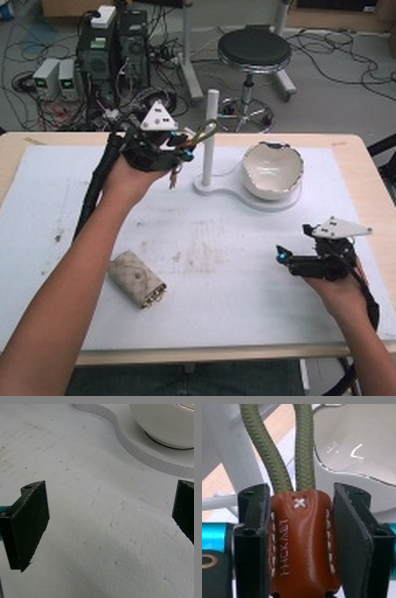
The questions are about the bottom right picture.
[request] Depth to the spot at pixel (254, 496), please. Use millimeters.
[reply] 103 mm.
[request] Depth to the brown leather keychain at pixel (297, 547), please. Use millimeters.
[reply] 97 mm.
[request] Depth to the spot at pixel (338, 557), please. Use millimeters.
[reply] 100 mm.
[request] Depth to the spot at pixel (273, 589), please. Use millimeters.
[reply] 94 mm.
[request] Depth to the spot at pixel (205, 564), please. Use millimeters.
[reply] 72 mm.
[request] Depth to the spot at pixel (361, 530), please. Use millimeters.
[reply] 84 mm.
